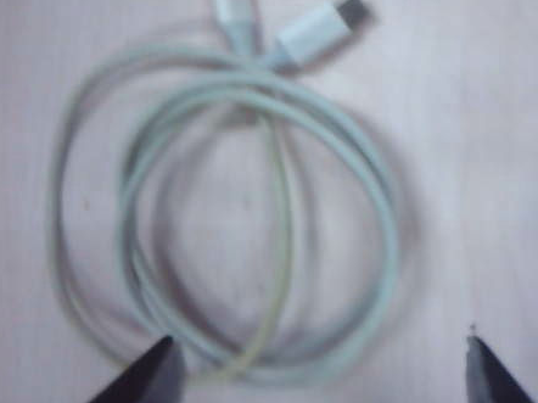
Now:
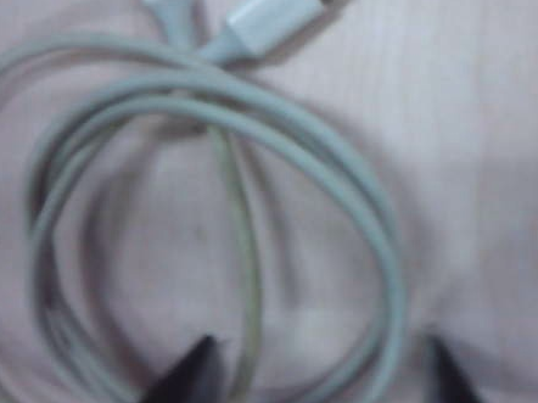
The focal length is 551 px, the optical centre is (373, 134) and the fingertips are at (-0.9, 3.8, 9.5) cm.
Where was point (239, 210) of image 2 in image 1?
[278, 180]
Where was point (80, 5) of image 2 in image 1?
[170, 24]
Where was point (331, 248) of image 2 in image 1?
[347, 216]
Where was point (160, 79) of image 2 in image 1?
[227, 77]
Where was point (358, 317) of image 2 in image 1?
[363, 270]
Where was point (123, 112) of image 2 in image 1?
[198, 102]
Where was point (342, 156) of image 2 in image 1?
[358, 139]
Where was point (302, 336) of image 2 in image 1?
[320, 285]
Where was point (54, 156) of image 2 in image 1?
[145, 135]
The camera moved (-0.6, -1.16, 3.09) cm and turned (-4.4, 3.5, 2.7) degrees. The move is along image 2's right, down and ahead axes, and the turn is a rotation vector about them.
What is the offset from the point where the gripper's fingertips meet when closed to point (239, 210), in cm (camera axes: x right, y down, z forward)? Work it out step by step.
In image 1: (278, 180)
Lens distortion: small
Without the rotation = (278, 180) rotated by (4.4, -3.5, -2.7) degrees = (245, 143)
Parallax in y = 143 - 210 = -67 px
Pixels from centre = 143 - 134 = 9 px
Depth = (focal length × move down - pixels from centre × move ahead) / parallax = (551 × (-1.16) - 9 × 3.09) / (-67) = (-639.16 - 27.81) / (-67) = -666.97 / (-67) = 10.0 cm
Right of the camera = (x - centre x) × depth / focal length = (239 - 373) × 10.0 / 551 = -2.4 cm
Down from the camera = (y - centre y) × depth / focal length = (210 - 134) × 10.0 / 551 = 1.4 cm
From the fingertips = (right, down, depth) - fingertips = (-2.4, 1.4, 10.0) - (-0.9, 3.8, 9.5) = (-1.5, -2.4, 0.5) cm
Between the fingers? no
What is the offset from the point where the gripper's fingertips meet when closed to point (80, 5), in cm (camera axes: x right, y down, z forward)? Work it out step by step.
In image 1: (170, 24)
Lens distortion: small
Without the rotation = (170, 24) rotated by (4.4, -3.5, -2.7) degrees = (120, -13)
Parallax in x = 120 - 80 = 40 px
Pixels from centre = 120 - 373 = -253 px
Depth = (focal length × move right - pixels from centre × move ahead) / parallax = (551 × (-0.6) - (-253) × 3.09) / 40 = (-330.6 - (-781.77)) / 40 = 451.17 / 40 = 11.3 cm
Right of the camera = (x - centre x) × depth / focal length = (80 - 373) × 11.3 / 551 = -6.0 cm
Down from the camera = (y - centre y) × depth / focal length = (5 - 134) × 11.3 / 551 = -2.6 cm
From the fingertips = (right, down, depth) - fingertips = (-6.0, -2.6, 11.3) - (-0.9, 3.8, 9.5) = (-5.1, -6.4, 1.8) cm
Between the fingers? no
